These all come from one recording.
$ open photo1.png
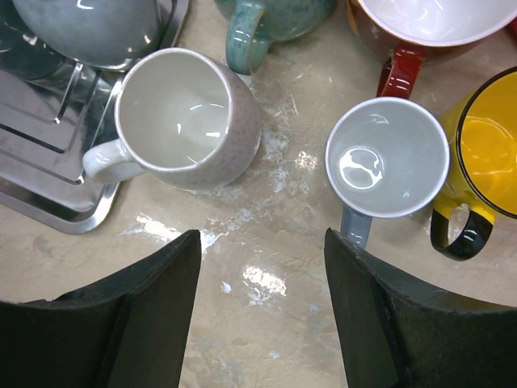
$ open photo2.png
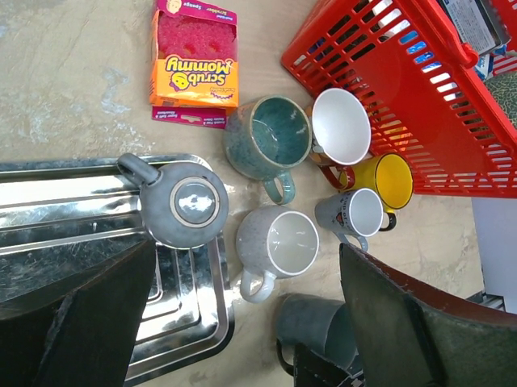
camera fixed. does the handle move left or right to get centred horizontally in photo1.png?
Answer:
right
